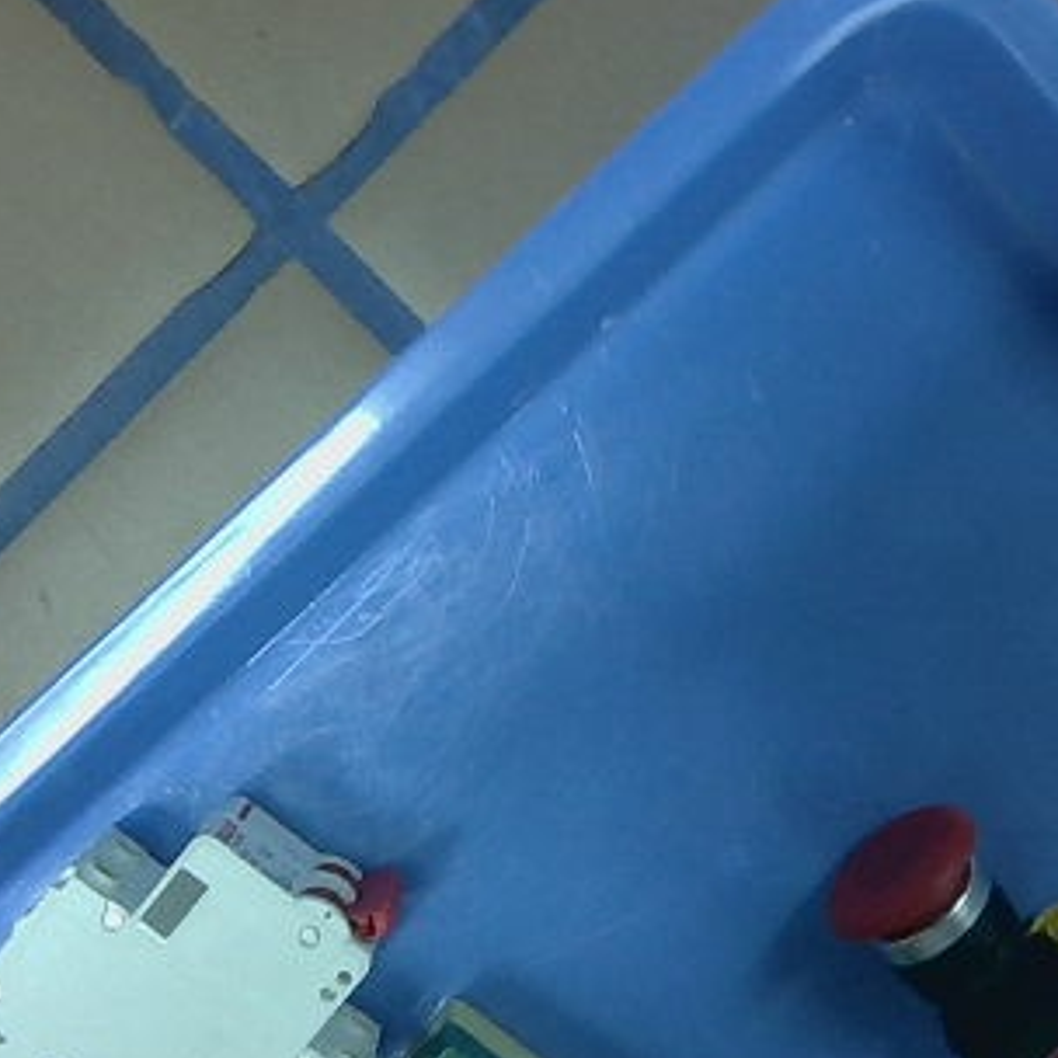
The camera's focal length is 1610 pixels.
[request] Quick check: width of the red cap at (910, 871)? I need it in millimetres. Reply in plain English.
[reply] About 36 millimetres.
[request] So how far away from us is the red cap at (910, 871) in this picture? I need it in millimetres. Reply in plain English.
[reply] 343 millimetres.
